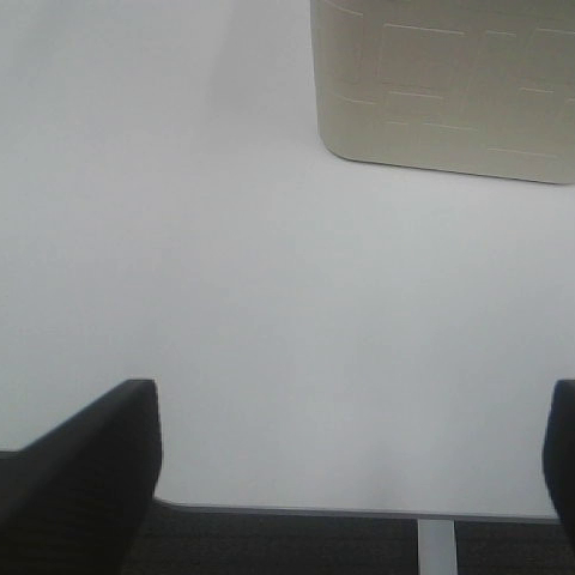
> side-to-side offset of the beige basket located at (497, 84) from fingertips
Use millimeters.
right by 97 millimeters
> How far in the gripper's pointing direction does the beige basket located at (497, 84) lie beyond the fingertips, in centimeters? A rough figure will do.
approx. 29 centimeters
